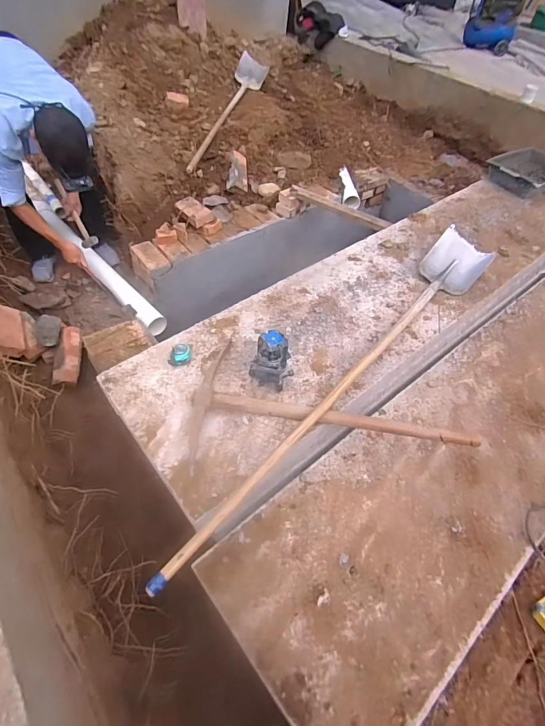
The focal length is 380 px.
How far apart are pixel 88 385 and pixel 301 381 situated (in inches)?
38.08

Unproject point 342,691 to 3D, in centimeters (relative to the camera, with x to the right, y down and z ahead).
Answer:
(15.5, 72.4, 83.6)

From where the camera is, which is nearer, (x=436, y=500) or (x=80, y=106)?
(x=436, y=500)

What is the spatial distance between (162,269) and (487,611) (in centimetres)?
185.2

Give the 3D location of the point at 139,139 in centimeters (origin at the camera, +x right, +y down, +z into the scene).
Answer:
(-72.5, -121.3, 206.2)

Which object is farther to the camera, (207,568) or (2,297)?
(2,297)

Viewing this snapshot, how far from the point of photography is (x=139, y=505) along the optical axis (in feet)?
4.322

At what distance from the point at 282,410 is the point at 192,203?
1.500m

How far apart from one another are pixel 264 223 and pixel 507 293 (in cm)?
140.0

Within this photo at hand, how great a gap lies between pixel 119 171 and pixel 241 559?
195.7 centimetres

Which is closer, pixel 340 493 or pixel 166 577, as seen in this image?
pixel 166 577

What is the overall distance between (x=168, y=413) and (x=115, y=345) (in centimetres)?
61.7

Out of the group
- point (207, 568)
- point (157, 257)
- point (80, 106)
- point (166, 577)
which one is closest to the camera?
point (166, 577)

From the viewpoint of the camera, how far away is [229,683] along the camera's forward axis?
1123 millimetres

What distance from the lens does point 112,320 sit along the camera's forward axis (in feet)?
5.867

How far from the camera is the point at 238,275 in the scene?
221.5 cm

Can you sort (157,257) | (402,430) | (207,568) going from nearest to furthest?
(207,568), (402,430), (157,257)

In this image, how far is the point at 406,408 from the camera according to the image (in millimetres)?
1367

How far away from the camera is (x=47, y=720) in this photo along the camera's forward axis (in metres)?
0.600

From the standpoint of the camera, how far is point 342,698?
0.828 m

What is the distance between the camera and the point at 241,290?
2.276m

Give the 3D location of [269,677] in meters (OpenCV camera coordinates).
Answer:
(-0.006, 0.697, 0.841)

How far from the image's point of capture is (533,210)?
2062 millimetres
